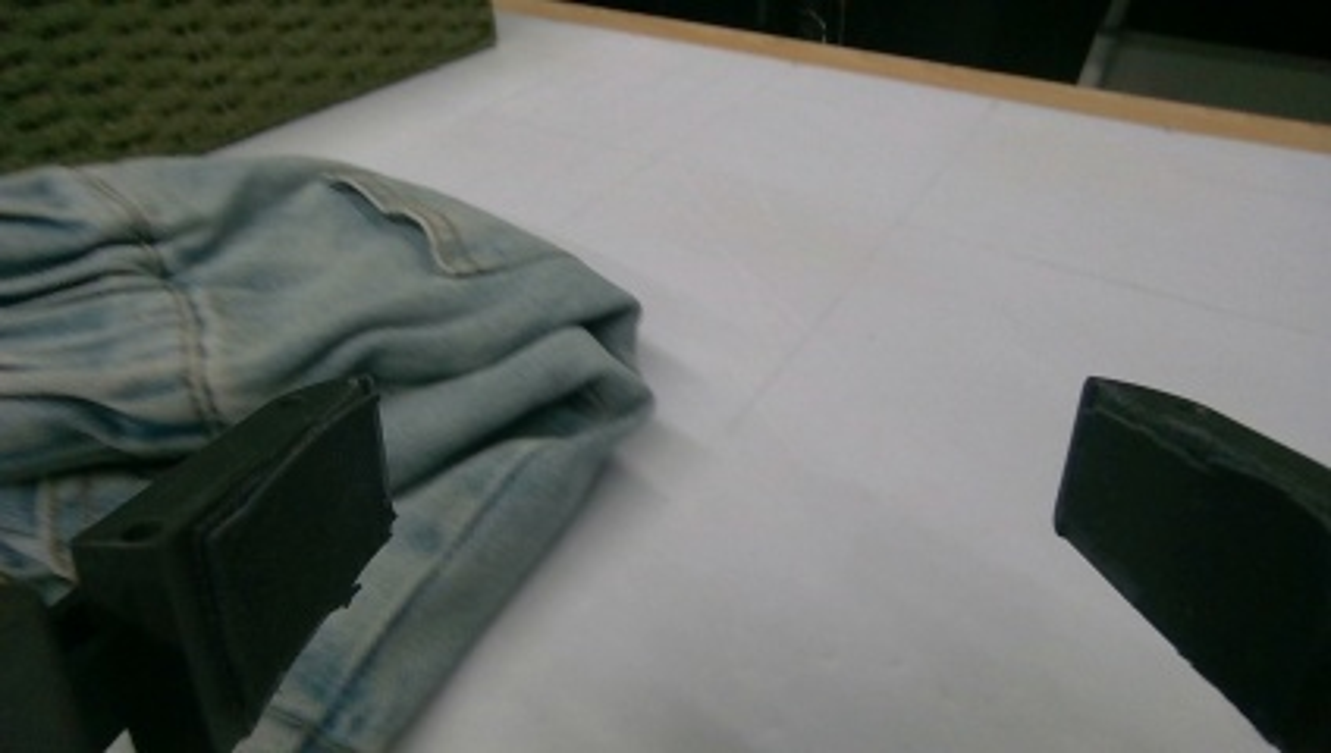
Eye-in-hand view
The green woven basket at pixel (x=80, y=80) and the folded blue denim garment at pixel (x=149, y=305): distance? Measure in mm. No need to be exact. Roughly 215 millimetres.
